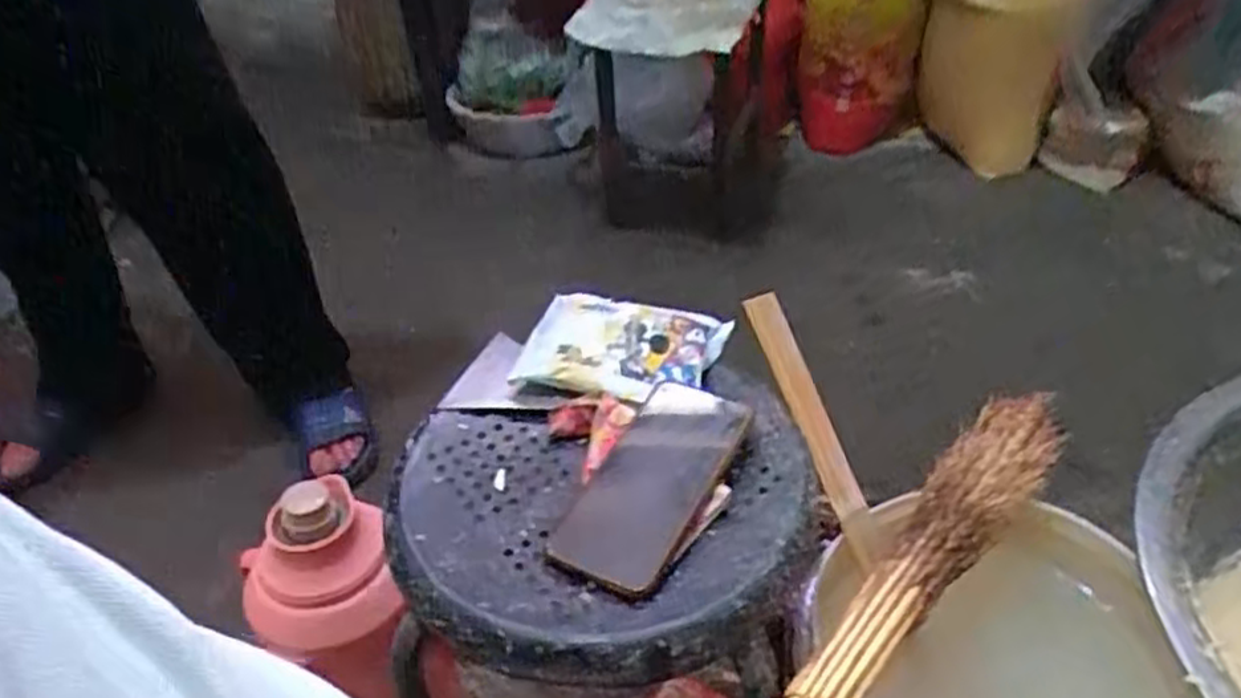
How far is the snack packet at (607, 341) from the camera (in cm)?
67.9
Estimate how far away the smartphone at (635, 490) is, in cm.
58.7
